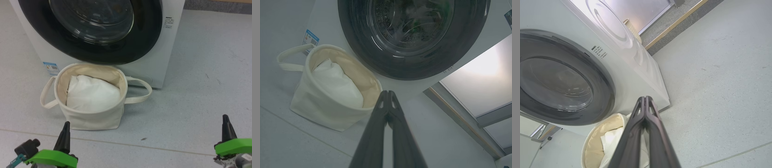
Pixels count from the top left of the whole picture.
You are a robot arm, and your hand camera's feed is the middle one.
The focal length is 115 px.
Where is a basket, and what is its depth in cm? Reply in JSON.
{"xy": [312, 102], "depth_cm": 36.7}
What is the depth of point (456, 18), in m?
0.365
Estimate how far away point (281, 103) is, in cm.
41.5
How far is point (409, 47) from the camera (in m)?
0.478
